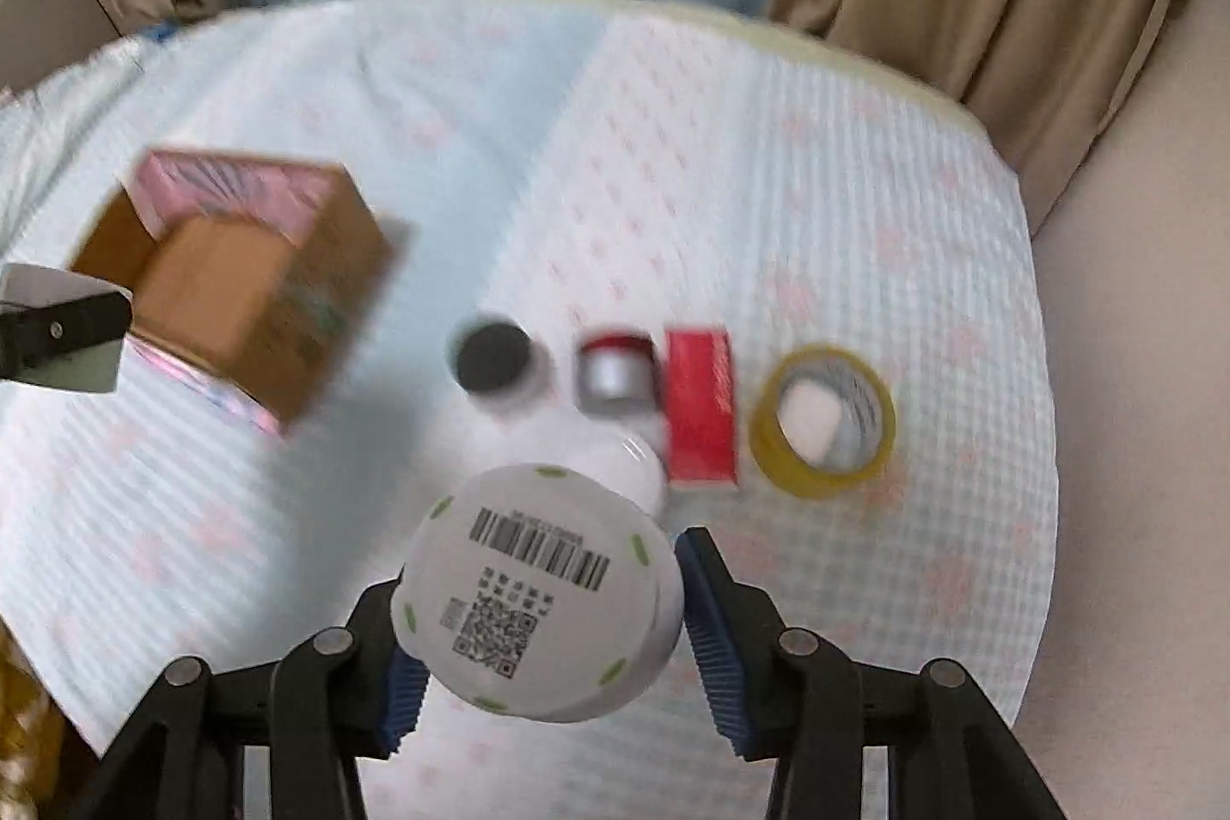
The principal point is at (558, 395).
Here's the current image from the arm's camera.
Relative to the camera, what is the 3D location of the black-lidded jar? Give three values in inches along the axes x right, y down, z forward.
(-1.6, -1.0, 12.7)
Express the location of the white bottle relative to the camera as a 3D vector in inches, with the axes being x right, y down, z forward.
(-0.1, 1.1, 3.0)
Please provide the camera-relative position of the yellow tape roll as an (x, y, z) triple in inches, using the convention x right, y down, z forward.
(6.7, 0.4, 12.3)
